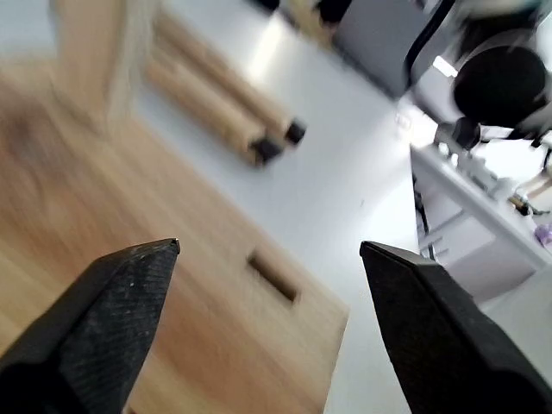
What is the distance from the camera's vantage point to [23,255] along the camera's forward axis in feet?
0.37

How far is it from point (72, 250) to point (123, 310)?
0.08 metres

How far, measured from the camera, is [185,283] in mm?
141

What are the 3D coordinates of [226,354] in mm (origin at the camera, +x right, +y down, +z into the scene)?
(-25, 65, 131)

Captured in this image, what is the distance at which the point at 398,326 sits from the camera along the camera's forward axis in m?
0.07

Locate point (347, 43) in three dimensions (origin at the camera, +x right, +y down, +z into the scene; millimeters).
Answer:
(242, -625, 900)

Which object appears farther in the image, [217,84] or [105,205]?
[217,84]

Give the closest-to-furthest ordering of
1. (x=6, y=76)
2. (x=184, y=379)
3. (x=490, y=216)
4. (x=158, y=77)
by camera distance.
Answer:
(x=184, y=379) → (x=6, y=76) → (x=158, y=77) → (x=490, y=216)

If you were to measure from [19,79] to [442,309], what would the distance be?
0.851 feet

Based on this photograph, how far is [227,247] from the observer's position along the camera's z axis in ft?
0.56

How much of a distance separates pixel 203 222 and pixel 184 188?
29 millimetres

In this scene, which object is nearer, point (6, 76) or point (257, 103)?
point (6, 76)

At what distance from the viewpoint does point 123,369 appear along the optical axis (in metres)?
0.07

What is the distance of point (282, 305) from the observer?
0.17m

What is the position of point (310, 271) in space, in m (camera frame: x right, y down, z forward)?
(0.027, 0.036, 0.202)

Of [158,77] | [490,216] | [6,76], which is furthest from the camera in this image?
[490,216]

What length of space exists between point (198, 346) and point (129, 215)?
0.264ft

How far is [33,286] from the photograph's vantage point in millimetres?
109

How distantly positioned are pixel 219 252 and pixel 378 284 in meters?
0.10

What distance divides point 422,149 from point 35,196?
2.793 ft

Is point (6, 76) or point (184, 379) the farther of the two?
point (6, 76)

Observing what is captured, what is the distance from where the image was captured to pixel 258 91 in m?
0.30

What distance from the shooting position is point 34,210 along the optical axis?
0.12 metres
